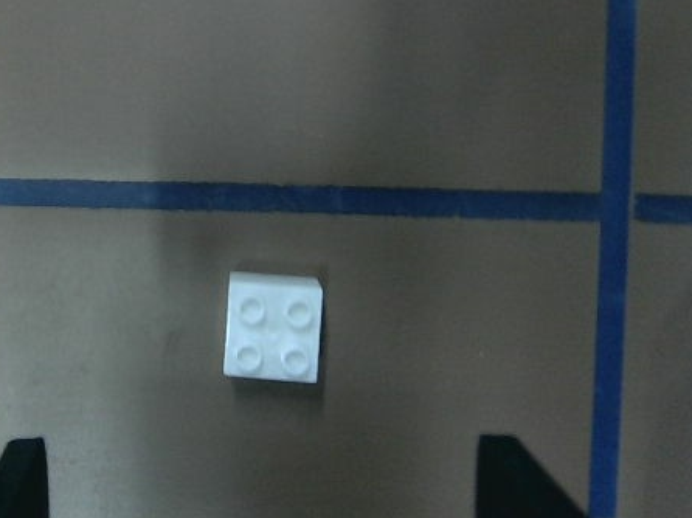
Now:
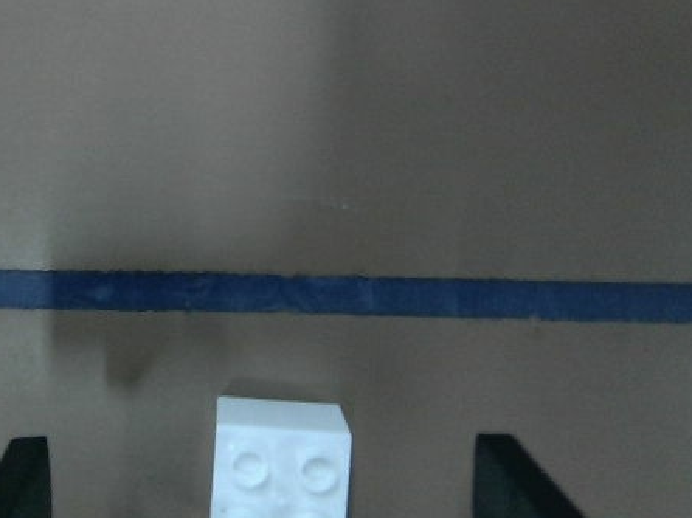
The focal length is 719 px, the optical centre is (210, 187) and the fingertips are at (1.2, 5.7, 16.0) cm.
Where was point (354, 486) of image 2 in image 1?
[327, 336]
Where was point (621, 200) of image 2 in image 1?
[520, 134]
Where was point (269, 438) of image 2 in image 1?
[266, 290]
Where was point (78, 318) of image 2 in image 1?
[133, 215]
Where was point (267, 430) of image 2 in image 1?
[264, 285]
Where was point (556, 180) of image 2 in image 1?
[474, 120]
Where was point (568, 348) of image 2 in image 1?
[481, 238]
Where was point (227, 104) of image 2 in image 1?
[238, 63]
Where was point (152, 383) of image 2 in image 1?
[186, 262]
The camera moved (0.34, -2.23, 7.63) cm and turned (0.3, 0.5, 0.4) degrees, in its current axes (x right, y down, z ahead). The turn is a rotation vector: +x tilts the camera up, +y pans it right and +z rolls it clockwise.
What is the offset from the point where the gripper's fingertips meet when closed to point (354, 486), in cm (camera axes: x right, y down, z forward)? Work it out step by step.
Match in image 1: (327, 336)
Lens distortion: small
Without the rotation = (327, 336) rotated by (-0.3, -0.5, -0.4) degrees = (322, 339)
Disparity in y = 339 − 486 = -147 px
Pixels from centre = 339 − 187 = 152 px
Depth = (focal length × move down − pixels from centre × move ahead) / disparity = (719 × (-2.23) − 152 × 7.63) / (-147) = (-1603.37 − 1159.76) / (-147) = -2763.13 / (-147) = 18.8 cm
Right of the camera = (x − centre x) × depth / focal length = (354 − 210) × 18.8 / 719 = 3.8 cm
Down from the camera = (y − centre y) × depth / focal length = (486 − 187) × 18.8 / 719 = 7.8 cm
Offset = (right, down, depth) − fingertips = (3.8, 7.8, 18.8) − (1.2, 5.7, 16.0) = (2.6, 2.1, 2.8) cm
Between the fingers? no
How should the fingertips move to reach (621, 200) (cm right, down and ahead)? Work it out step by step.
Match in image 1: (520, 134)
Lens distortion: small
Without the rotation = (520, 134) rotated by (-0.3, -0.5, -0.4) degrees = (512, 136)
Disparity in x = 512 − 621 = -109 px
Pixels from centre = 512 − 210 = 302 px
Depth = (focal length × move right − pixels from centre × move ahead) / disparity = (719 × 0.34 − 302 × 7.63) / (-109) = (244.46 − 2304.26) / (-109) = -2059.8 / (-109) = 18.9 cm
Right of the camera = (x − centre x) × depth / focal length = (621 − 210) × 18.9 / 719 = 10.8 cm
Down from the camera = (y − centre y) × depth / focal length = (200 − 187) × 18.9 / 719 = 0.3 cm
Offset = (right, down, depth) − fingertips = (10.8, 0.3, 18.9) − (1.2, 5.7, 16.0) = (9.6, -5.4, 2.9) cm
Between the fingers? no
